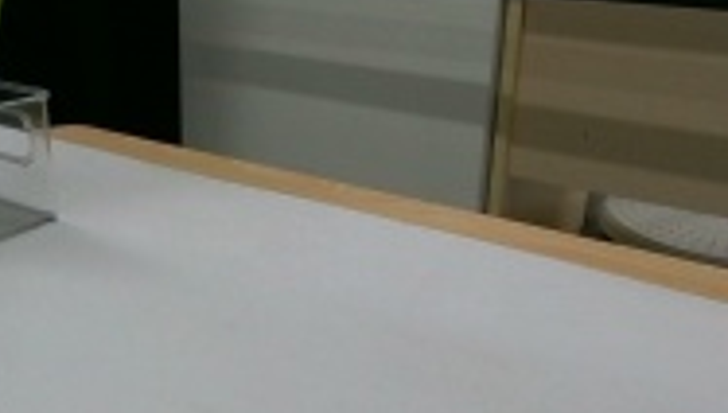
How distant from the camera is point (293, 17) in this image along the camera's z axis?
1.709 meters

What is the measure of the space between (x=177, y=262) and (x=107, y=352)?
9.6cm

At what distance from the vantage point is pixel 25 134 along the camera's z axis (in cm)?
45.3

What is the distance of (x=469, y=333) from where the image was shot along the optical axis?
0.371m

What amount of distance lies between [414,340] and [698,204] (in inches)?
47.49

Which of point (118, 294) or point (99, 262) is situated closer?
point (118, 294)

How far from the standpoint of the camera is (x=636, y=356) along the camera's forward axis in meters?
0.359

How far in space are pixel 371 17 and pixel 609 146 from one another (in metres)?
0.490

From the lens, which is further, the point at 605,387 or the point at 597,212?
the point at 597,212

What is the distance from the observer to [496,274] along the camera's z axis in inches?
17.01

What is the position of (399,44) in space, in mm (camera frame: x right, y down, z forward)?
(61, -291, 1603)

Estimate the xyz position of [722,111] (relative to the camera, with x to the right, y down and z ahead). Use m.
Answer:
(0.558, -0.145, 1.386)

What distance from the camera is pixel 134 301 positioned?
1.274 feet

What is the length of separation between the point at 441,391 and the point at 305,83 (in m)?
1.450

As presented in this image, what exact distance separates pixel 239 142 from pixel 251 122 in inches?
2.27

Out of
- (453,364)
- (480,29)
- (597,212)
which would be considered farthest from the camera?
(597,212)

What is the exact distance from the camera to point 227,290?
0.405 meters

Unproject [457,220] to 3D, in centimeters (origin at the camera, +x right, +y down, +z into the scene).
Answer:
(6.1, 1.0, 56.9)

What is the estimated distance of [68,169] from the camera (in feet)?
1.909

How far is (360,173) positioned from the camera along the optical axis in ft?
5.664

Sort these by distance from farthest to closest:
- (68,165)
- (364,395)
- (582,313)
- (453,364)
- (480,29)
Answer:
(480,29) > (68,165) > (582,313) > (453,364) > (364,395)

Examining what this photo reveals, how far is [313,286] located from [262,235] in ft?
0.236
